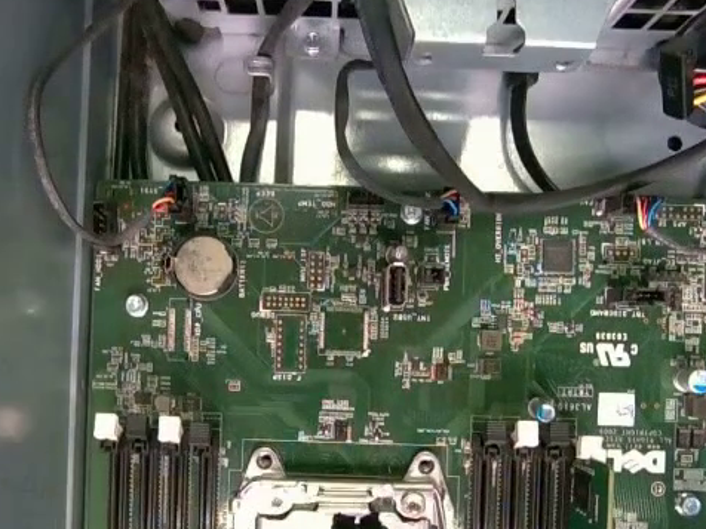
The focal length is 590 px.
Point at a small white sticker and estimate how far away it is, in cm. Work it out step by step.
Position in the image: (616, 406)
Edges: (598, 409), (635, 409)
Size in the image = 635 - 598 = 37 px
Physical size: about 1.3 cm
Distance from the camera = focal length * physical size / size in the image = 590 * 1.3 / 37 = 20.7 cm
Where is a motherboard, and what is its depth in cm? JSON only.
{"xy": [556, 399], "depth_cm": 20.9}
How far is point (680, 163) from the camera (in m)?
0.194
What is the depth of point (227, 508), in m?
0.207
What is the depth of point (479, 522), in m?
0.206
